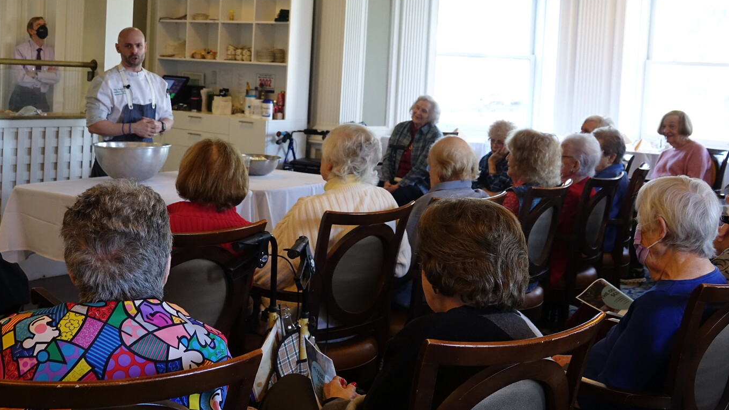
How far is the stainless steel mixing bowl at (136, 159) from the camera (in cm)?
367.9
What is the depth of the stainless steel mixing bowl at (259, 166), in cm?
423.8
